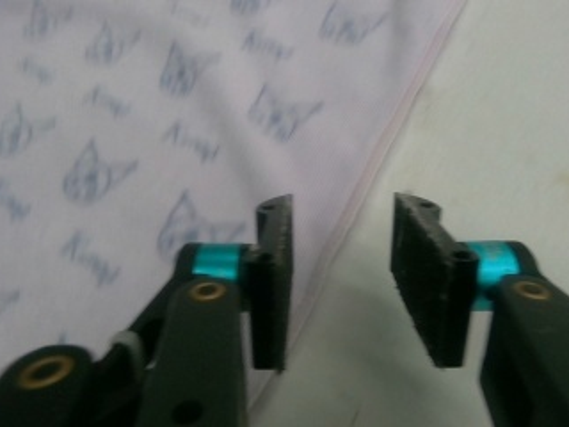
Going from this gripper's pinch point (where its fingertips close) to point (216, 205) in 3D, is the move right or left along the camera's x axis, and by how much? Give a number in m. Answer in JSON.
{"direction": "left", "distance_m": 0.039}

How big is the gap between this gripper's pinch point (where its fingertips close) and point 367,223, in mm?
21

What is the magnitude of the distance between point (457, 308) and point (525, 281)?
0.013 metres

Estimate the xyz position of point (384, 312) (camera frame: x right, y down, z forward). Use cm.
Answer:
(3.0, 2.9, 11.2)

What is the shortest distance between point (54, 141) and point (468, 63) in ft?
0.592

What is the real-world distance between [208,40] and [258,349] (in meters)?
0.164

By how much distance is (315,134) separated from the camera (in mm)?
150

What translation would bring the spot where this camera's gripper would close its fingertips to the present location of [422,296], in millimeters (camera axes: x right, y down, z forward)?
(14, 11, -32)

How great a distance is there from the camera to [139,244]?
139mm

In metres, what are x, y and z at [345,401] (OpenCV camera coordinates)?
(0.017, 0.050, 0.103)

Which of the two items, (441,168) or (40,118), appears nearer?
(441,168)

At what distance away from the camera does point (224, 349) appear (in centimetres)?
5.6

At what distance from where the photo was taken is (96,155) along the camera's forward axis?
165mm

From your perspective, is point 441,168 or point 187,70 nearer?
point 441,168

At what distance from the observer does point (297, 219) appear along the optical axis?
0.132m

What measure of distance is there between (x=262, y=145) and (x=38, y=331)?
0.327ft

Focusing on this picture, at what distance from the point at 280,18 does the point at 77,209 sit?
12.9 cm

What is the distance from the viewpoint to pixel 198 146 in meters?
0.157

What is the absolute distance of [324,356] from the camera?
109 millimetres

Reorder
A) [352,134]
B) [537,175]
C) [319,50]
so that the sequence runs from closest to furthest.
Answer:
[537,175] < [352,134] < [319,50]

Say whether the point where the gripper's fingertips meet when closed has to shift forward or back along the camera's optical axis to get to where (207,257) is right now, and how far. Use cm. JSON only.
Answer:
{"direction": "back", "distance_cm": 3.0}

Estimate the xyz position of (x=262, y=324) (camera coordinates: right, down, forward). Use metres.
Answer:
(-0.004, 0.022, 0.076)

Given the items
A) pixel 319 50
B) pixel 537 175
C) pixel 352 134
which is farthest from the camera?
pixel 319 50

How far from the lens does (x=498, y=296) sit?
6.5cm

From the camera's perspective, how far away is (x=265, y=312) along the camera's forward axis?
75 mm

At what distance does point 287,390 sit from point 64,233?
0.330ft

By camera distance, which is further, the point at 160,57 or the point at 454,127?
the point at 160,57
